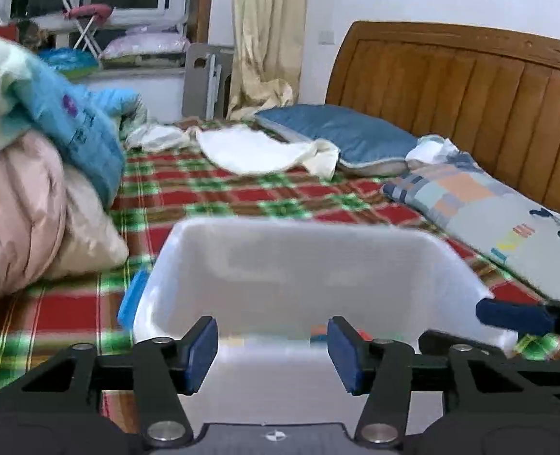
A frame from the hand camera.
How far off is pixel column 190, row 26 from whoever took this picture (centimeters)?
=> 202.7 cm
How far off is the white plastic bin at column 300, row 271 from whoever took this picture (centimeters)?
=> 36.9 cm
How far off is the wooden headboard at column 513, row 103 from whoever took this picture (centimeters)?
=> 85.9 cm
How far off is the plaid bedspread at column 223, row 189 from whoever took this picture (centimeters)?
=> 79.8 cm
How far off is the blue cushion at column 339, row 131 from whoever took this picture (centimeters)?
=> 109.9 cm
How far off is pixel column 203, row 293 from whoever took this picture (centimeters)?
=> 35.9 cm
